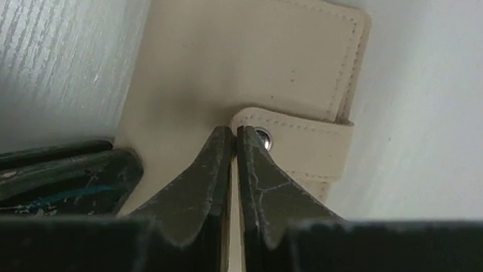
How far away is the tan card holder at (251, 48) from the hand's fingertips? Give it in millimetres. Leave out the unit. 30
